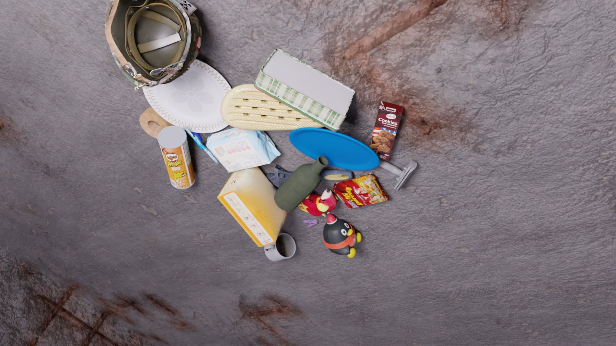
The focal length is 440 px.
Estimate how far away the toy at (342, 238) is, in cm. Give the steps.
Edge pixels: (324, 226), (360, 240)
Actual size parallel to the image plane ≈ 11.6 cm
Size in pixels = √((360 - 324)² + (240 - 226)²) = 39 px
Depth = focal length · actual size / size in pixels = 440 · 11.6 / 39 = 130.9 cm
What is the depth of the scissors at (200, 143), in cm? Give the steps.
Edge pixels: (184, 127), (218, 163)
Actual size parallel to the image plane ≈ 13.5 cm
Size in pixels = √((218 - 184)² + (163 - 127)²) = 50 px
Depth = focal length · actual size / size in pixels = 440 · 13.5 / 50 = 118.8 cm
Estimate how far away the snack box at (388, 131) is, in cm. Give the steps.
Edge pixels: (393, 104), (380, 158)
Actual size parallel to the image plane ≈ 12.9 cm
Size in pixels = √((393 - 380)² + (158 - 104)²) = 56 px
Depth = focal length · actual size / size in pixels = 440 · 12.9 / 56 = 101.4 cm
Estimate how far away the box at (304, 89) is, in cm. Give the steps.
Edge pixels: (263, 65), (347, 113)
Actual size parallel to the image plane ≈ 20.7 cm
Size in pixels = √((347 - 263)² + (113 - 65)²) = 97 px
Depth = focal length · actual size / size in pixels = 440 · 20.7 / 97 = 93.9 cm
